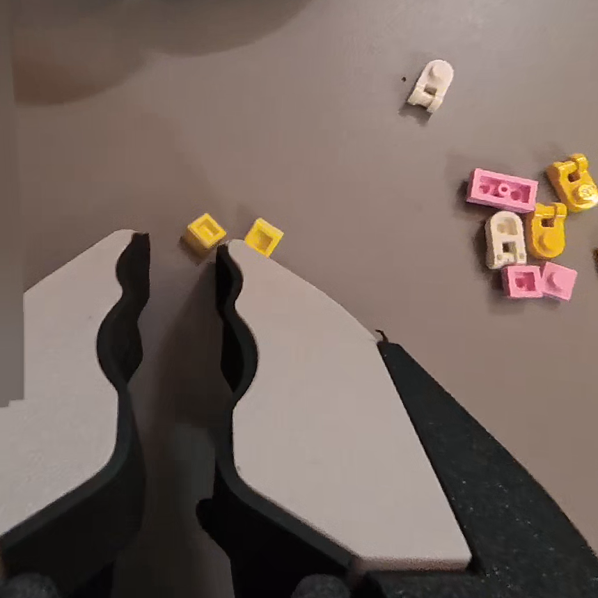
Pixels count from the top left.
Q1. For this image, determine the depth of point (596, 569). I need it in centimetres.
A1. 7.1

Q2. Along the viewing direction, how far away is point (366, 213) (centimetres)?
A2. 15.6

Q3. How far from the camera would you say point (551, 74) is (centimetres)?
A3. 17.1

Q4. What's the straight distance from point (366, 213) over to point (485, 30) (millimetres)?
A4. 63

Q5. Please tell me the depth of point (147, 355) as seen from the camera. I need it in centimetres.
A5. 14.0

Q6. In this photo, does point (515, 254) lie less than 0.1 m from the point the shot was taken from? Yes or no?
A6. No

